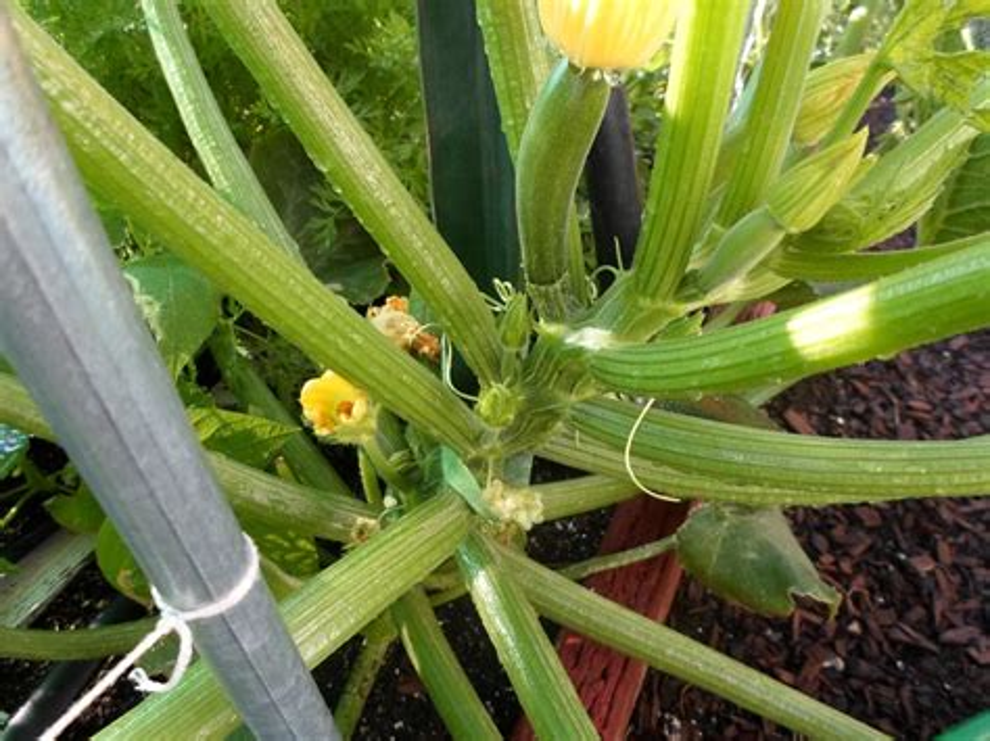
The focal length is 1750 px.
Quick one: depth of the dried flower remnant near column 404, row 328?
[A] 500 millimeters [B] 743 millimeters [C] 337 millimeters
B
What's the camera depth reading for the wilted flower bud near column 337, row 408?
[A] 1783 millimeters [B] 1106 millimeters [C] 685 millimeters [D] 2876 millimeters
C
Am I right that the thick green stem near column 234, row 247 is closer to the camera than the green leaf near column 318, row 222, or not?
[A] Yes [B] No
A
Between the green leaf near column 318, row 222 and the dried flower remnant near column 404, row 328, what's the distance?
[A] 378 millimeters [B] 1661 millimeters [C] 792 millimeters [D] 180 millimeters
D
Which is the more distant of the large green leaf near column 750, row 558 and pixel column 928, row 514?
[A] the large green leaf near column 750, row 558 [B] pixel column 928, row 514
B
